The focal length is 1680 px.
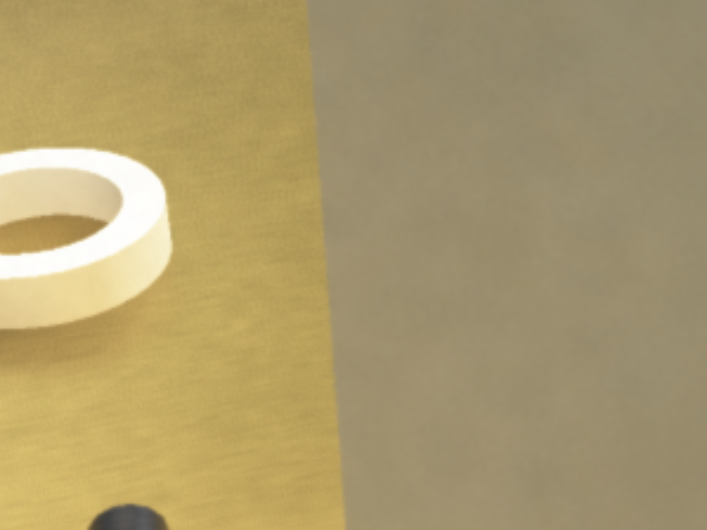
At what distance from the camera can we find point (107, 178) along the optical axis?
738 millimetres

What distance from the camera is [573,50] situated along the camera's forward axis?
0.25 metres

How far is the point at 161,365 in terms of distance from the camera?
2.146 ft

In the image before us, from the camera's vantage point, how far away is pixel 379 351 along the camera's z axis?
1.031ft

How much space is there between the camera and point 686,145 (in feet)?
0.81

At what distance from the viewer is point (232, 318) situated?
0.68 meters

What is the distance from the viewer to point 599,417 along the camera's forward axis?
0.928 ft

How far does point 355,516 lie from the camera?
342 mm

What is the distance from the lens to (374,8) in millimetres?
277
